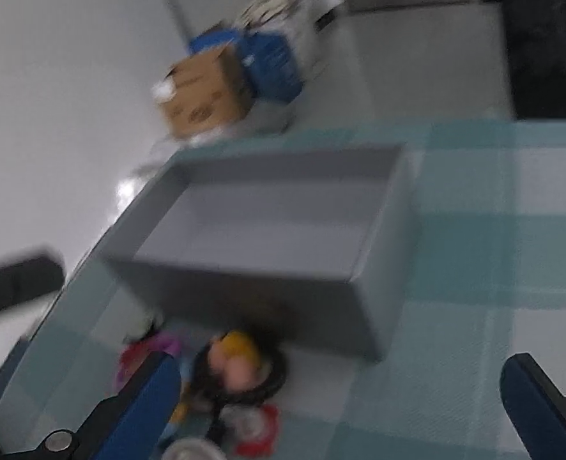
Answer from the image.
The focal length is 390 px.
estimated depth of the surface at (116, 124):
46.0in
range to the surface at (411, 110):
46.8in
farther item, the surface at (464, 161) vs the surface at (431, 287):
The surface at (464, 161)
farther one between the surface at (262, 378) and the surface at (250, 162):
The surface at (250, 162)
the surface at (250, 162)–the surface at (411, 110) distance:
42.4in
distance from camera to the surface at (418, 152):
11.7in
